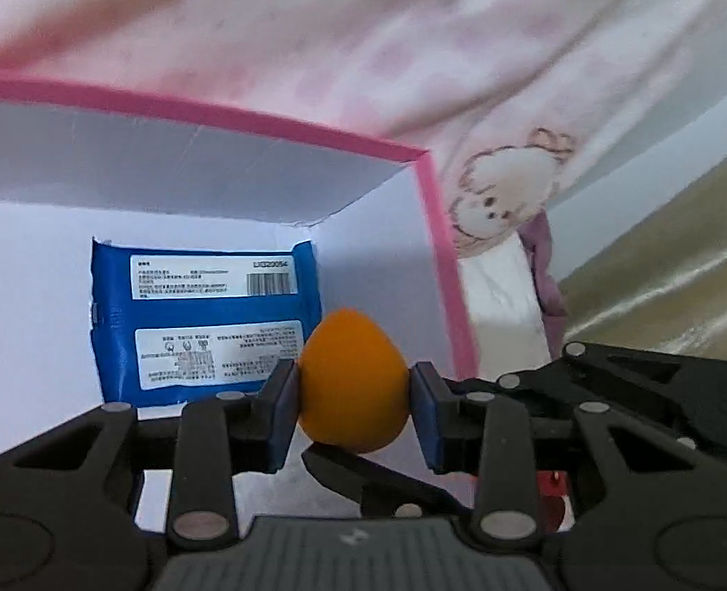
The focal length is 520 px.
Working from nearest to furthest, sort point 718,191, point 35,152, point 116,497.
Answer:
1. point 116,497
2. point 35,152
3. point 718,191

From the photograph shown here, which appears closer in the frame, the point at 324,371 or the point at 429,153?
the point at 324,371

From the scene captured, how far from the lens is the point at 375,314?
28.5cm

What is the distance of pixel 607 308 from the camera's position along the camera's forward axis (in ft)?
2.203

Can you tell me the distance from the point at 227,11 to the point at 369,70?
7.4 cm

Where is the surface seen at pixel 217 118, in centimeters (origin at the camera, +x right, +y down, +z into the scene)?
(-5.9, -7.1, 19.8)

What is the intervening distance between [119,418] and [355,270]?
215mm

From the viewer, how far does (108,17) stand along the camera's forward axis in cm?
16.8

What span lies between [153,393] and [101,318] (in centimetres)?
4.4

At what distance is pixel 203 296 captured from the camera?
262mm

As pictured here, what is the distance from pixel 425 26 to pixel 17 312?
238mm

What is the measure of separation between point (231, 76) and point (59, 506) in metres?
0.203

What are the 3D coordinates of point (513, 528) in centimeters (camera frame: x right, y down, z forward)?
(2.0, 3.1, 6.3)

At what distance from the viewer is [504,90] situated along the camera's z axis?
0.258m

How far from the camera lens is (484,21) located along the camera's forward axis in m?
0.226

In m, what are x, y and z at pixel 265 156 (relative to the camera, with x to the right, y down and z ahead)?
(-0.045, -0.064, 0.234)

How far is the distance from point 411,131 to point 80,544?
0.249 m

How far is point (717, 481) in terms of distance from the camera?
0.210 ft

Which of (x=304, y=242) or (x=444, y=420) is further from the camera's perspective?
(x=304, y=242)

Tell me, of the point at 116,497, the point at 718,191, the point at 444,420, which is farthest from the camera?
the point at 718,191

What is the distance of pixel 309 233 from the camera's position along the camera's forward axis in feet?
1.046

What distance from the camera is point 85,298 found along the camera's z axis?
233mm

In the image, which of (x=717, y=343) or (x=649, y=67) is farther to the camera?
(x=717, y=343)
